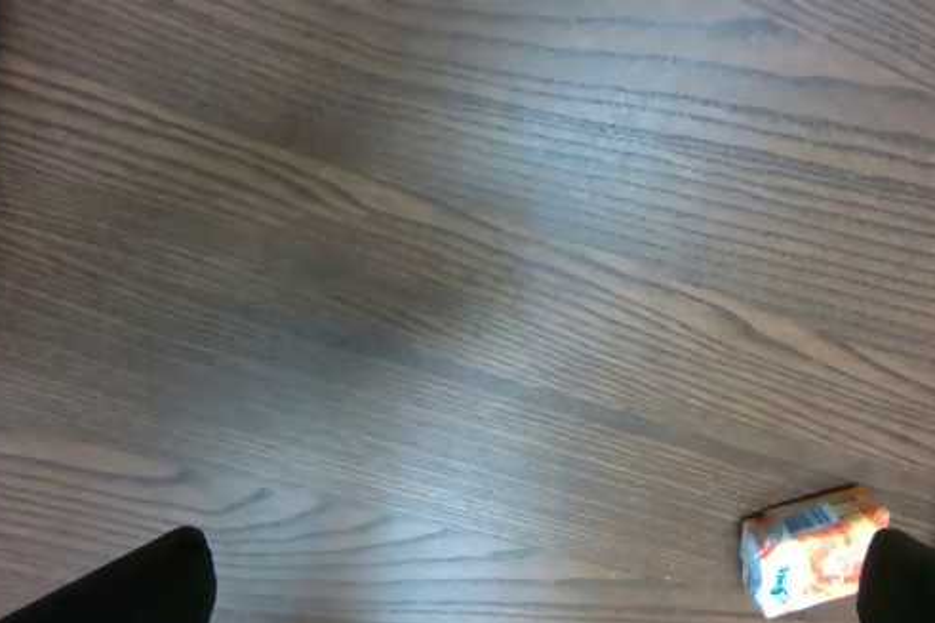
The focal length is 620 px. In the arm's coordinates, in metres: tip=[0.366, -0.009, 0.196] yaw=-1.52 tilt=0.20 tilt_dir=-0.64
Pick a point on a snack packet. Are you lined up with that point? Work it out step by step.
Snack packet: pixel (804, 542)
Spot straight below the gripper: (467, 286)
Offset right in the picture ≈ 0.174 m
Offset up in the picture ≈ -0.132 m
Picture right, in the arm's axes = (cos(yaw), sin(yaw)) = (cos(-1.52), sin(-1.52)) = (0.051, -0.999)
Picture up, in the arm's axes = (-sin(yaw), cos(yaw)) = (0.999, 0.051)
Move = offset right × picture right + offset up × picture up = 0.174 × (0.051, -0.999) + (-0.132) × (0.999, 0.051) = (-0.123, -0.181) m
Goal = tip + move = (0.366, -0.009) + (-0.123, -0.181) = (0.243, -0.190) m
Length of the move = √((-0.123)² + (-0.181)²) = 0.219 m
Lined up (within 0.02 m)? 0.219 ≥ 0.02, so no
